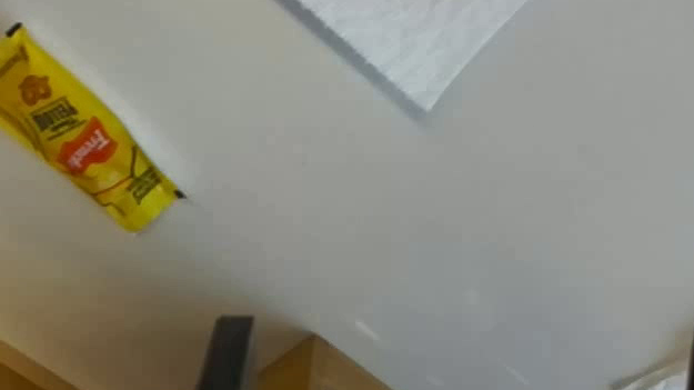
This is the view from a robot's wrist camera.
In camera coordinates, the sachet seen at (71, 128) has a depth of 11 inches.
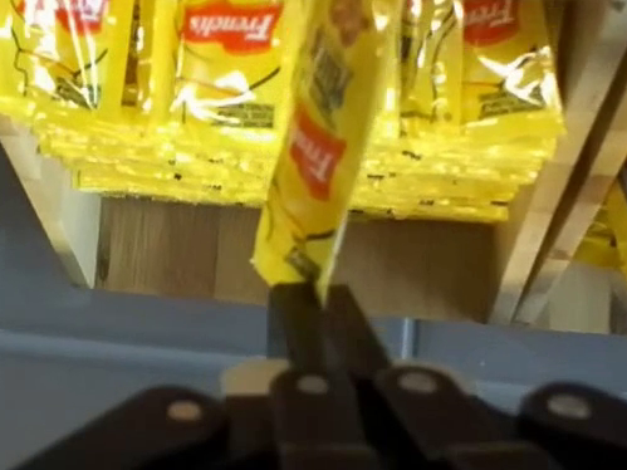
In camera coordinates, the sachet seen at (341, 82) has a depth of 6 inches.
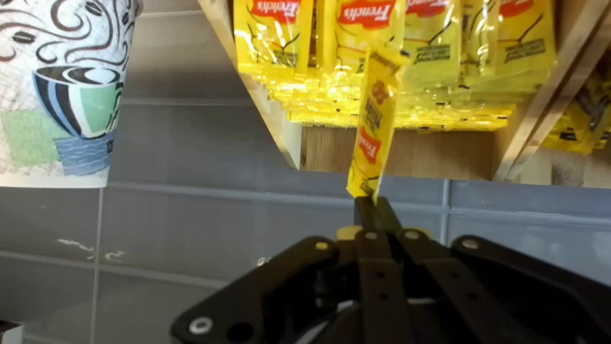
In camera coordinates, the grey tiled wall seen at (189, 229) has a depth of 16 inches.
